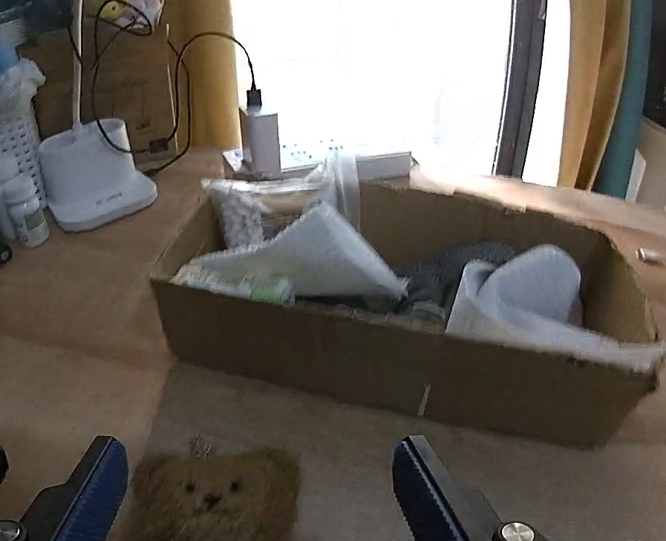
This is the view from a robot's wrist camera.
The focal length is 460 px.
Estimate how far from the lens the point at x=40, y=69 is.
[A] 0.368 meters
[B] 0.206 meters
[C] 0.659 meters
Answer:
A
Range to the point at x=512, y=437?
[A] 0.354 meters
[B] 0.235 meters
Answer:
B
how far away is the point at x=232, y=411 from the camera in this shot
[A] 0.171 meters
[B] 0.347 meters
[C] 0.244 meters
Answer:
C
